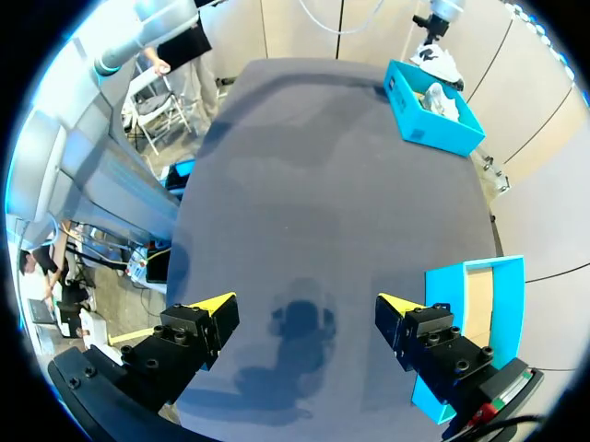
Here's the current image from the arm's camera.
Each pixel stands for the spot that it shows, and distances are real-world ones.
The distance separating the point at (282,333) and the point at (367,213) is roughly 13.3 inches.
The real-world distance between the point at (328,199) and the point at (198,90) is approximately 52.3 inches.
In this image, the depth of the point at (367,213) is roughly 17.7 inches.
